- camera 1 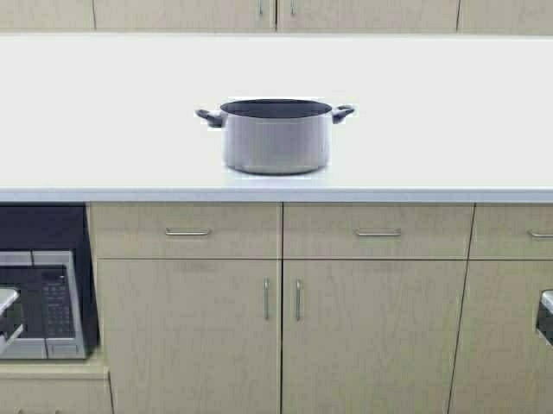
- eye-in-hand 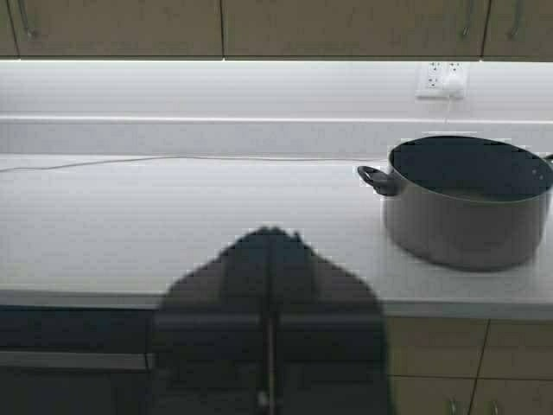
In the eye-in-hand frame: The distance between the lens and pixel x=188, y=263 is 91.1 cm.
